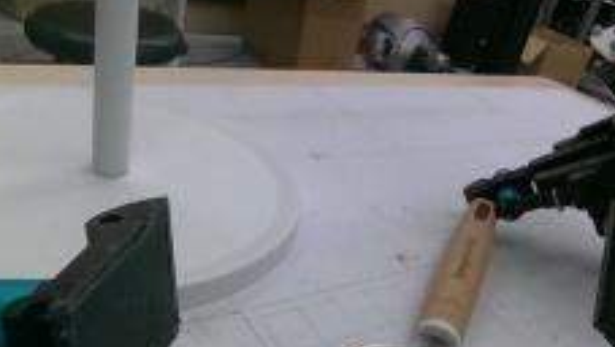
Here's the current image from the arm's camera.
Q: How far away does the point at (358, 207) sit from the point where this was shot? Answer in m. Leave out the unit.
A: 0.367
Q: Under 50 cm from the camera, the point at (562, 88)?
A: No
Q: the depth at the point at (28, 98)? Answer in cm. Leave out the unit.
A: 37.7
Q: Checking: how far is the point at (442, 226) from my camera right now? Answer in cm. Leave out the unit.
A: 36.6
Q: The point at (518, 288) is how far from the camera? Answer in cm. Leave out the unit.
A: 32.2
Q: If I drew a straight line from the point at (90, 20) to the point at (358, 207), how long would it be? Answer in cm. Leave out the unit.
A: 107.7
